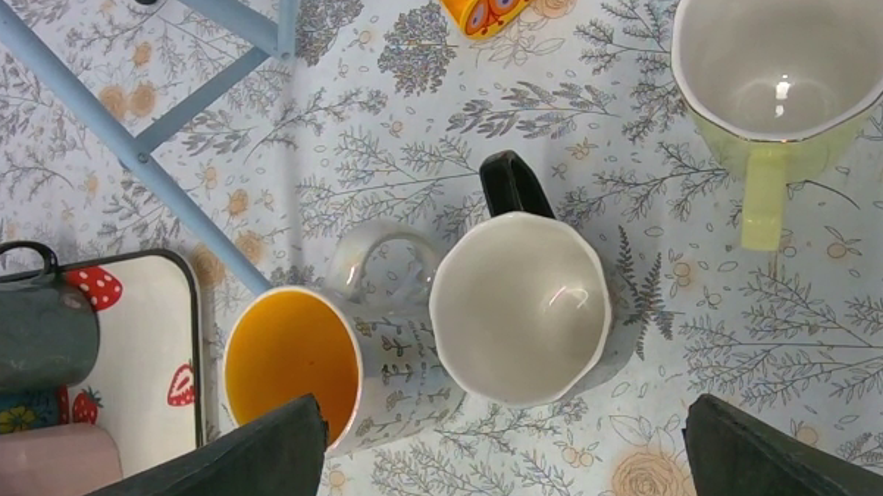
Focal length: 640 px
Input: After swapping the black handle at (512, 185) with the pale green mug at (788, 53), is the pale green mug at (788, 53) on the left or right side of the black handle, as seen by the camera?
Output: left
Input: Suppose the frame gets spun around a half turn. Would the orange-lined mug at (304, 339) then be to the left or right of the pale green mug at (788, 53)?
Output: right
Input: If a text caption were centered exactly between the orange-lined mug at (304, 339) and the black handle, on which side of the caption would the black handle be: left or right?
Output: right
